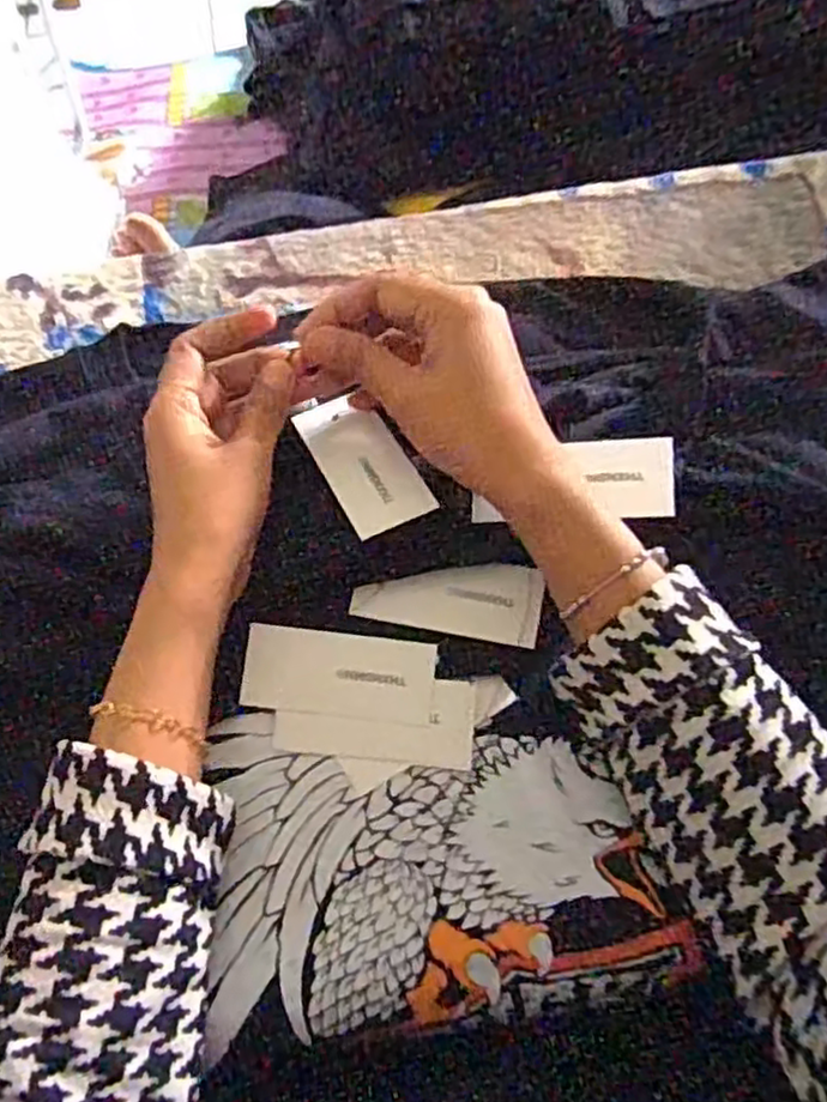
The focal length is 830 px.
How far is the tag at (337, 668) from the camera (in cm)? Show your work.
Edge pixels: (244, 663), (435, 685)
True size ≈ 9.1 cm
Size in pixels = √((435 - 244)² + (685 - 663)²) = 192 px
Depth = focal length · true size / size in pixels = 830 · 9.1 / 192 = 39.3 cm
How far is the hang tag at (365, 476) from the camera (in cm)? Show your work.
Edge pixels: (326, 401), (399, 527)
True size ≈ 7.1 cm
Size in pixels = √((399 - 326)² + (527 - 401)²) = 146 px
Depth = focal length · true size / size in pixels = 830 · 7.1 / 146 = 40.4 cm
